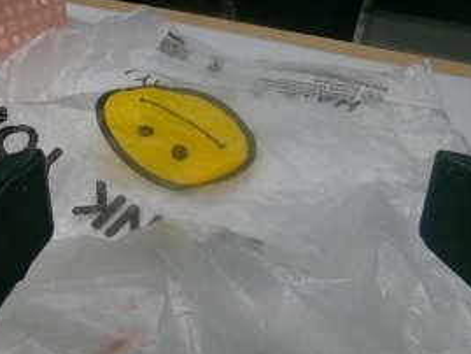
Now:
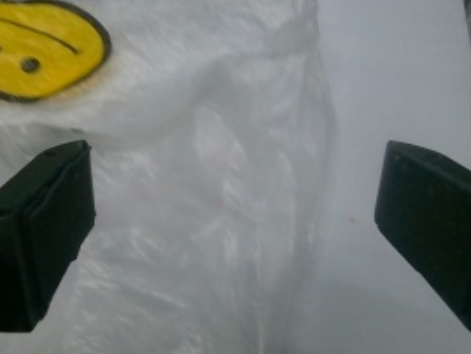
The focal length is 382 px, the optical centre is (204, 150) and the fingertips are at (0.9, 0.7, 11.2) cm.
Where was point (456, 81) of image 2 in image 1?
out of view
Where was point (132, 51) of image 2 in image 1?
[276, 156]
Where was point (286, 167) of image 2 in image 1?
[467, 318]
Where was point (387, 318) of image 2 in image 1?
out of view
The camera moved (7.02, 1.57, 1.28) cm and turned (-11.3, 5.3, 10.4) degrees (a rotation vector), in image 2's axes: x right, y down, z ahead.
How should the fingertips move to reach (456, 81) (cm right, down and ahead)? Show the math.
Same point in image 1: out of view, so can't triangulate
Depth by eye ~ 21.7 cm
Right of the camera ~ 14.5 cm
Down from the camera ~ -4.0 cm
From the fingertips = (right, down, depth) - fingertips = (14.5, -4.0, 21.7) - (0.9, 0.7, 11.2) = (13.6, -4.7, 10.5) cm
Between the fingers? no
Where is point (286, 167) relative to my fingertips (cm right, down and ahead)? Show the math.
Same point in image 1: (467, 318)
Lens distortion: small
With the camera's turn undone = (467, 318) rotated by (11.3, -5.3, -10.4) degrees = (423, 187)
Parallax in x = 423 - 286 = 137 px
Pixels from centre = 423 - 204 = 219 px
Depth = (focal length * move right - pixels from centre * move ahead) / parallax = (382 * 7.02 - 219 * 1.28) / 137 = (2681.64 - 280.32) / 137 = 2401.32 / 137 = 17.5 cm
Right of the camera = (x - centre x) * depth / focal length = (286 - 204) * 17.5 / 382 = 3.8 cm
Down from the camera = (y - centre y) * depth / focal length = (167 - 150) * 17.5 / 382 = 0.8 cm
From the fingertips = (right, down, depth) - fingertips = (3.8, 0.8, 17.5) - (0.9, 0.7, 11.2) = (2.9, 0.1, 6.3) cm
Between the fingers? no
